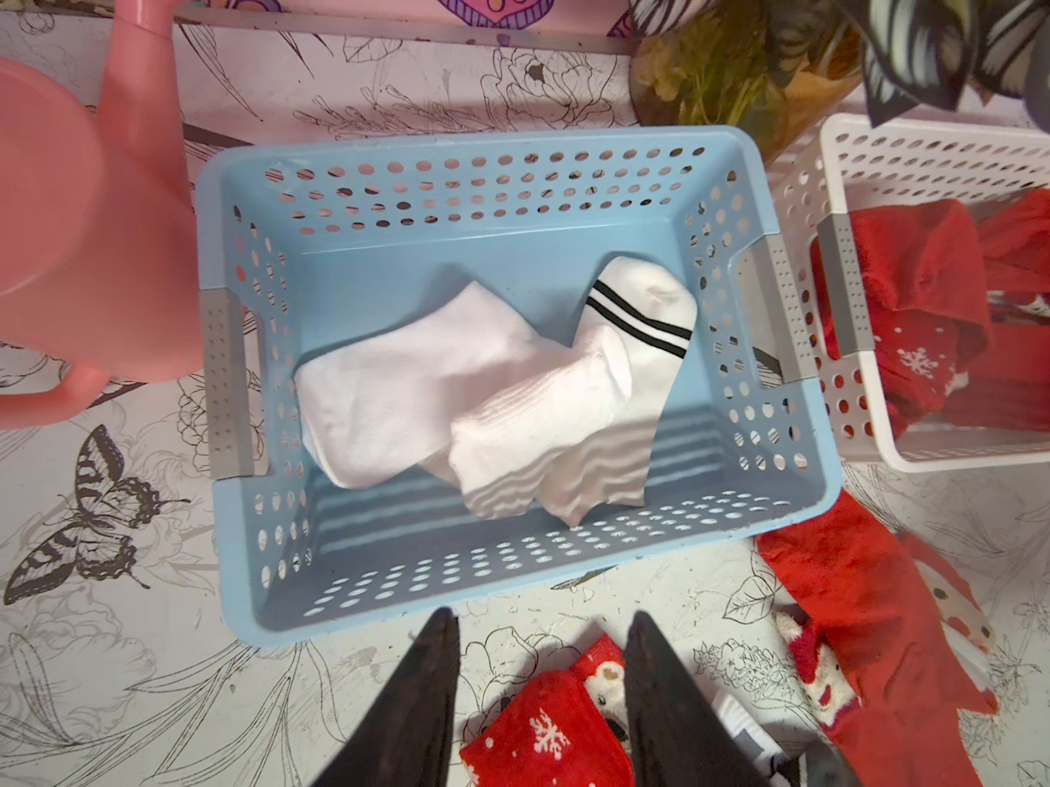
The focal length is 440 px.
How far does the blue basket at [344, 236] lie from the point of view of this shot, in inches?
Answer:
11.0 in
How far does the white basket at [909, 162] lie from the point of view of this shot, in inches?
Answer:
12.7 in
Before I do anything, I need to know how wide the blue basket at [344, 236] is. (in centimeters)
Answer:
21.0 cm
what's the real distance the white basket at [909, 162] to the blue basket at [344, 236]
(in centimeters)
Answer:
40.0 cm
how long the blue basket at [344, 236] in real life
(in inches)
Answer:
11.6 in
